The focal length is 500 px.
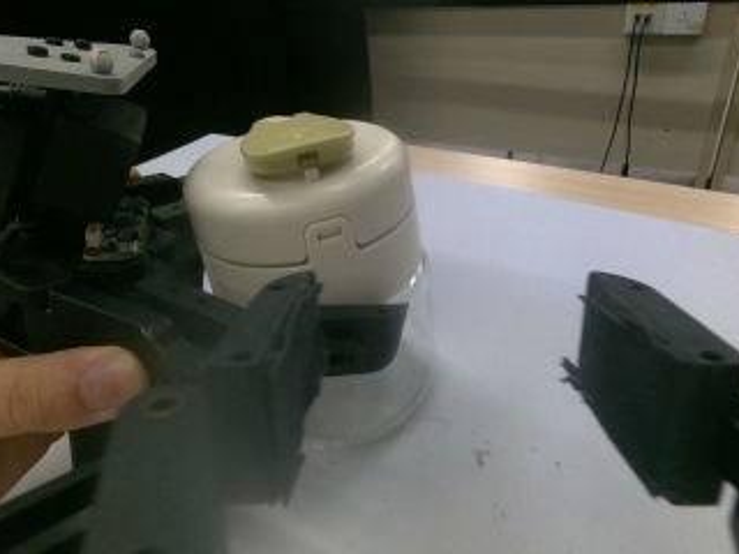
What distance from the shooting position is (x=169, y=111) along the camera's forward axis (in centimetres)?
92.3

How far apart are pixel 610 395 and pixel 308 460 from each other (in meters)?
0.148

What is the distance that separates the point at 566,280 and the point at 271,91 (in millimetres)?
969

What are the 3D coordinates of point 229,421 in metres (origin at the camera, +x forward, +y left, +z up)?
(0.073, 0.020, -0.021)

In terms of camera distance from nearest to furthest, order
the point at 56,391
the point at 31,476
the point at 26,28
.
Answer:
the point at 56,391, the point at 31,476, the point at 26,28

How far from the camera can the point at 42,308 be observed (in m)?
0.136

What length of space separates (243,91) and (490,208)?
0.826 meters

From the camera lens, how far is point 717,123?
1.195 m

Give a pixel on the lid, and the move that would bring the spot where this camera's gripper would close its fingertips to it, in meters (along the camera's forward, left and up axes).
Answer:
(303,218), offset (0.038, 0.036, 0.026)

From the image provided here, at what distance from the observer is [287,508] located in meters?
0.190

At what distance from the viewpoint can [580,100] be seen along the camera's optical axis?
1333 mm

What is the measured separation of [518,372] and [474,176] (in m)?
0.275

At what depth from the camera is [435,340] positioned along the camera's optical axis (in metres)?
0.255

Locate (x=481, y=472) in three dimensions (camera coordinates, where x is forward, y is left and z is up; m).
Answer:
(0.190, -0.043, -0.075)

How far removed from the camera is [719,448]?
0.070 meters

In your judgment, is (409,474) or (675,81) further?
(675,81)

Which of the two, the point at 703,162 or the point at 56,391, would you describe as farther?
the point at 703,162

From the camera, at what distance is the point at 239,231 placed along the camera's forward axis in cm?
15.2
